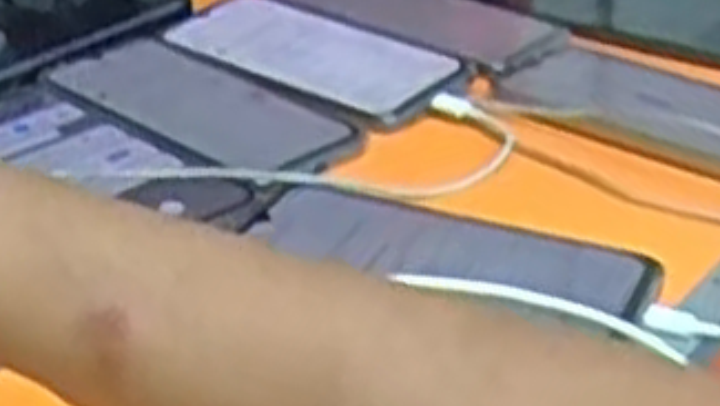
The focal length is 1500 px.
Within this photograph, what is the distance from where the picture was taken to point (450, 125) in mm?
741

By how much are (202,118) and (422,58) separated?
13.3 centimetres

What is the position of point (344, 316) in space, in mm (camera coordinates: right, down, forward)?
(-3, 25, 332)

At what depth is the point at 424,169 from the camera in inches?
28.66

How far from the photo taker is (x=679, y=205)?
708mm

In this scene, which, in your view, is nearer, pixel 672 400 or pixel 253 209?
pixel 672 400

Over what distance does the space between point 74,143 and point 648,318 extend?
0.280 meters

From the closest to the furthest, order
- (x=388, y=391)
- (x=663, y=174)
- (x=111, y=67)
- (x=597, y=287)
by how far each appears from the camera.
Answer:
(x=388, y=391) → (x=597, y=287) → (x=663, y=174) → (x=111, y=67)

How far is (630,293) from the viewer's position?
62.1 cm

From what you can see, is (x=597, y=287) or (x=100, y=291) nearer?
(x=100, y=291)

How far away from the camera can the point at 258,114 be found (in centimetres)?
73.7

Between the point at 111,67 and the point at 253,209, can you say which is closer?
the point at 253,209

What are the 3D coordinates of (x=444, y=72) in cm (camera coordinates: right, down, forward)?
(4.3, -6.6, 77.0)

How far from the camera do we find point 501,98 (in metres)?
0.774

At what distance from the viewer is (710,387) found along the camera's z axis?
1.110 ft

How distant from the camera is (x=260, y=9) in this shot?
837 millimetres

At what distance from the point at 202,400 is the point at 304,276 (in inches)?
1.41

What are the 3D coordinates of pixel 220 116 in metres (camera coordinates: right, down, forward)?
(-0.068, -0.042, 0.730)

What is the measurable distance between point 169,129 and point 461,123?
0.473 ft

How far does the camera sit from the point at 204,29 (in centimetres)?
82.7

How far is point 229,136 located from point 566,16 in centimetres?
43.2

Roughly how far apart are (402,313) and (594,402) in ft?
0.152

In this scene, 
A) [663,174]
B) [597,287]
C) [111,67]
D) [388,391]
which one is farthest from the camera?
[111,67]
